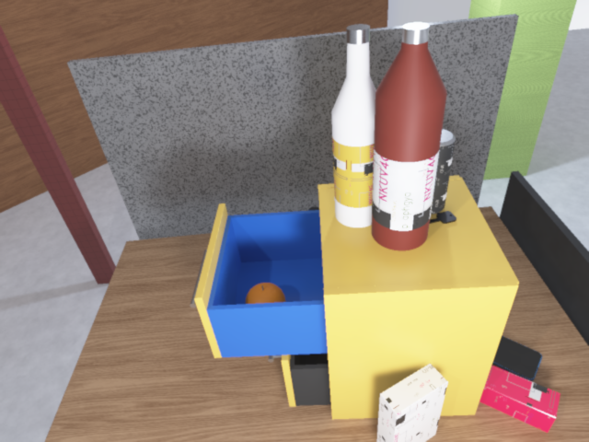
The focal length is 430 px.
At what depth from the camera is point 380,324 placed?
63.3 centimetres

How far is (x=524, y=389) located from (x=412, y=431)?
0.230 m

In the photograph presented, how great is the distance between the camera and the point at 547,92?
7.825ft

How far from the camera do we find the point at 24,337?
6.704ft

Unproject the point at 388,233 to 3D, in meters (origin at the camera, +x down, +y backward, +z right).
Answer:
(0.019, -0.640, 0.141)

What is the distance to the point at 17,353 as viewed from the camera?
6.474ft

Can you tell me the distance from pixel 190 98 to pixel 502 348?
37.40 inches

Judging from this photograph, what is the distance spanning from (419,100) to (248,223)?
43.3 centimetres

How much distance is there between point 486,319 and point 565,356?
1.270 feet

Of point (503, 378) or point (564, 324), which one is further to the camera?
point (564, 324)

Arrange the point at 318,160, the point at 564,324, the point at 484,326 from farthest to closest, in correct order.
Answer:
1. the point at 318,160
2. the point at 564,324
3. the point at 484,326

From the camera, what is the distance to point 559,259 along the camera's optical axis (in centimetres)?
102.2

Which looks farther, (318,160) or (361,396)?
(318,160)

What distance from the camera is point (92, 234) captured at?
207.3 centimetres

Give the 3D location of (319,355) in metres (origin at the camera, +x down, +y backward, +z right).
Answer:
(0.284, -0.900, 0.053)

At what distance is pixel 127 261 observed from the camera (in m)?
1.217

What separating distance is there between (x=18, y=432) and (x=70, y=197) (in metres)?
0.971

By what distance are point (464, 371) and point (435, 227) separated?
24.3 centimetres

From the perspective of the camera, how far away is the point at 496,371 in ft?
2.616

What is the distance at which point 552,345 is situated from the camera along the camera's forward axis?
2.915 ft

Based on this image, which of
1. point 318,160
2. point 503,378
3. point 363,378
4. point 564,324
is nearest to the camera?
point 363,378

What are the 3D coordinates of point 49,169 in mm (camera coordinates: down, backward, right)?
(-221, -1847, -1059)
